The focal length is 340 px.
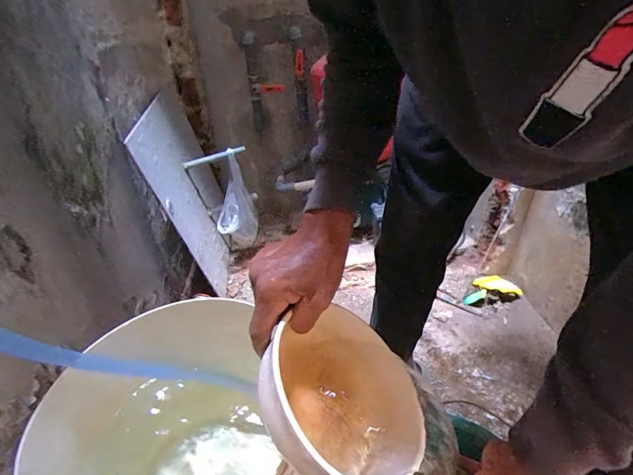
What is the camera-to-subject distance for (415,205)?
0.481 metres

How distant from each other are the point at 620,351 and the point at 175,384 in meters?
0.537

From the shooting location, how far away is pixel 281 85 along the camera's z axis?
1165 millimetres

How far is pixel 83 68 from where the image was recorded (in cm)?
63.2

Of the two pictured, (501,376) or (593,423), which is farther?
(501,376)

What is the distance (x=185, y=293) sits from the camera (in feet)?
3.393

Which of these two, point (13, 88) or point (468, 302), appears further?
point (468, 302)

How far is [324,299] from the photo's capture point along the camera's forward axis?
1.024ft

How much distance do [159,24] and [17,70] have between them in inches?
28.60

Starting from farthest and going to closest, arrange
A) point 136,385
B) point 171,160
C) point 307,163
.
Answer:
1. point 307,163
2. point 171,160
3. point 136,385

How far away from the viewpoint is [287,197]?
1362 mm

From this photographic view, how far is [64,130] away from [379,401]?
0.606 metres

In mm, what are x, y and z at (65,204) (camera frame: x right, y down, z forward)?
(-405, -52, 553)

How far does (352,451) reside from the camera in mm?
311

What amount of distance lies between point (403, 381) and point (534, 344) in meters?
0.666

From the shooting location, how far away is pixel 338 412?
1.113 ft

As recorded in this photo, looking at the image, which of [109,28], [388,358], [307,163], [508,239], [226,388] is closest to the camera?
[388,358]

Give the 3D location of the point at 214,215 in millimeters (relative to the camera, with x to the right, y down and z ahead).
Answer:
(-327, -71, 1105)

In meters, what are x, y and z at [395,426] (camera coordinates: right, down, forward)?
(0.075, 0.181, 0.329)

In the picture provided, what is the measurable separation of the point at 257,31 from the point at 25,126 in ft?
2.710

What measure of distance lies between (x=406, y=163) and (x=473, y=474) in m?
0.349

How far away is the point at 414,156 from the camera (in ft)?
1.428

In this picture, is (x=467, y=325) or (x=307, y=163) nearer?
(x=467, y=325)
